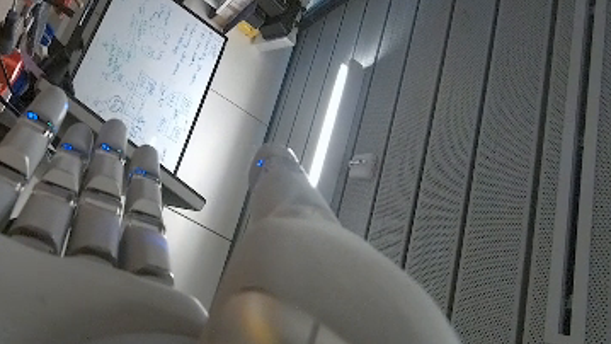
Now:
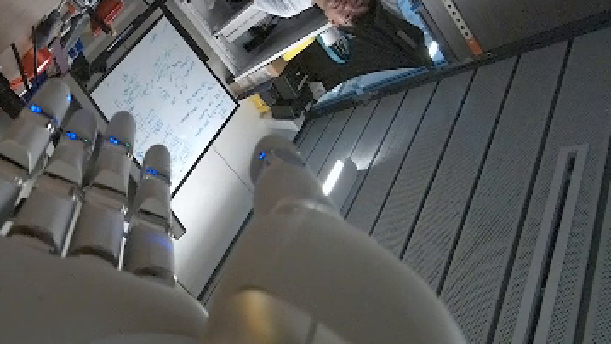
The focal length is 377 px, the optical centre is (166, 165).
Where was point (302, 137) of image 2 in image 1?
[298, 51]
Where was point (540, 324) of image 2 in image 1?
[584, 176]
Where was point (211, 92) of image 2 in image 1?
[196, 34]
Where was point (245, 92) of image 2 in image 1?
[231, 22]
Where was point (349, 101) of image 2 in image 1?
out of view
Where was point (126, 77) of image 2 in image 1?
[106, 46]
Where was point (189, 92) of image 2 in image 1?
[174, 41]
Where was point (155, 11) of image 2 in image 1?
out of view
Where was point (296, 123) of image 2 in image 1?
[290, 38]
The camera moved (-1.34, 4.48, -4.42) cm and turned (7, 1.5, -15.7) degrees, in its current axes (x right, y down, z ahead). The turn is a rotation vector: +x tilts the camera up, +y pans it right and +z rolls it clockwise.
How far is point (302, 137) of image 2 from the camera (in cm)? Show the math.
Same point in image 1: (298, 51)
Lens distortion: small, but non-square pixels can throw off triangulation
Depth ≈ 323.3 cm
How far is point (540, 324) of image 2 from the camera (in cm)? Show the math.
Same point in image 1: (584, 176)
Lens distortion: small, but non-square pixels can throw off triangulation
Depth ≈ 121.3 cm
